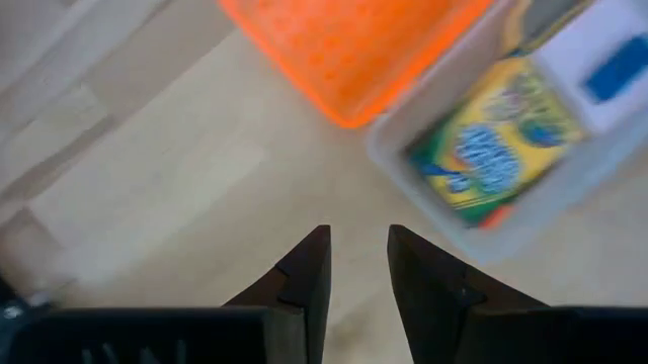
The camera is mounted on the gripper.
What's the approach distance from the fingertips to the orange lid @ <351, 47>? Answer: ~0.169m
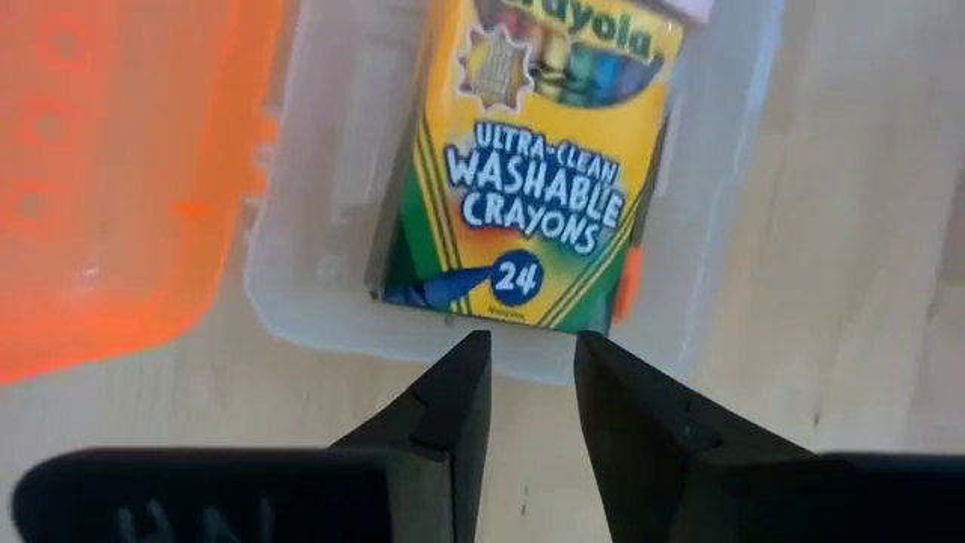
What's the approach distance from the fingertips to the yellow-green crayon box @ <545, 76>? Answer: ~0.049m
